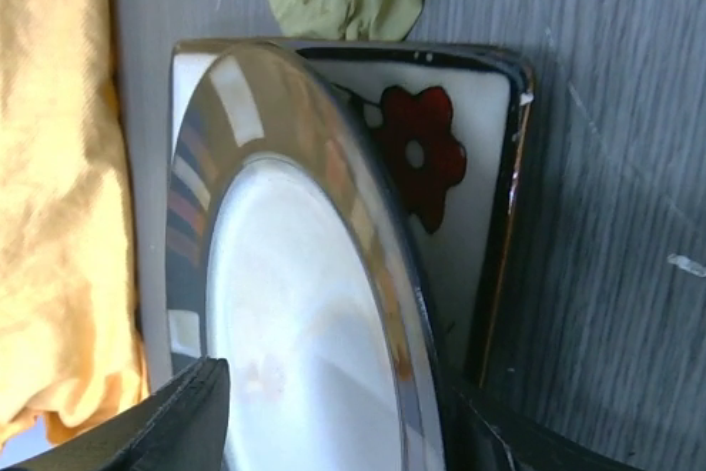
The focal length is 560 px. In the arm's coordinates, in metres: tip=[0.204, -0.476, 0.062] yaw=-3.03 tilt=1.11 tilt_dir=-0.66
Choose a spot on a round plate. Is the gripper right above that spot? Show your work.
Round plate: pixel (367, 450)
Spot straight below the gripper: (365, 363)
Offset right in the picture ~ -0.002 m
Offset up in the picture ~ -0.028 m
Picture right, in the arm's axes = (cos(yaw), sin(yaw)) = (cos(-3.03), sin(-3.03)) = (-0.994, -0.111)
Picture up, in the arm's axes = (-sin(yaw), cos(yaw)) = (0.111, -0.994)
Move = offset right * picture right + offset up * picture up = -0.002 * (-0.994, -0.111) + (-0.028) * (0.111, -0.994) = (-0.001, 0.028) m
New position = tip + move = (0.204, -0.476) + (-0.001, 0.028) = (0.203, -0.448) m
Length of the move = sqrt((-0.001)**2 + 0.028**2) = 0.028 m
Lined up (within 0.02 m)? 0.028 >= 0.02, so no
